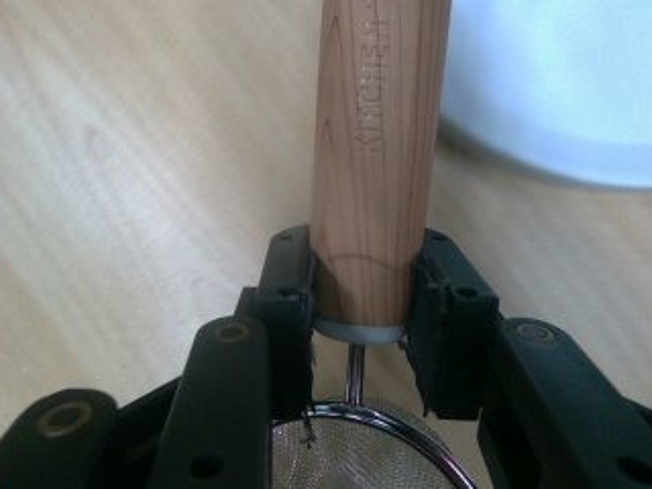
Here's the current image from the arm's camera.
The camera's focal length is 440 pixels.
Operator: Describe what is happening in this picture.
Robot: A black two-fingered gripper is holding a utensil by its wooden handle, with a metal mesh part at the bottom of the view. Below is a light wood-grain surface, and part of a pale, rounded object is visible at the top right.
Operator: So how far is pixel (538, 92) from the wooden handle at (382, 123)? Roughly is fine. Tell me briefly.
Robot: That's roughly 9 cm.
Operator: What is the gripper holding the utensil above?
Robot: A light wood-grain surface.
Operator: the wooden handle at (382, 123) further than 4.2 cm from cam
True or false?
Robot: true
Operator: How far away does pixel (102, 322) sit from the point where this was shot? Roughly is fine. Tell me briefly.
Robot: Around 15 cm.
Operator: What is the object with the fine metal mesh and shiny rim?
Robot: It is a mesh strainer.
